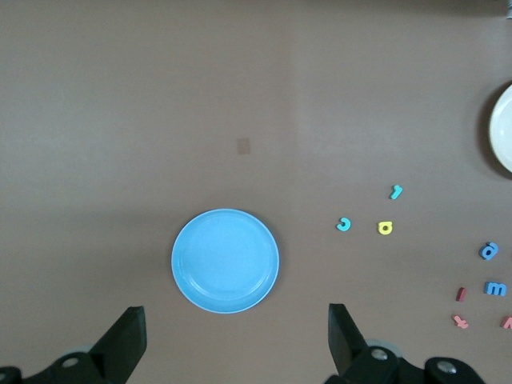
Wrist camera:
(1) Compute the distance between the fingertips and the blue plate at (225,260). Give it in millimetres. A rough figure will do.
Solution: roughly 433 mm
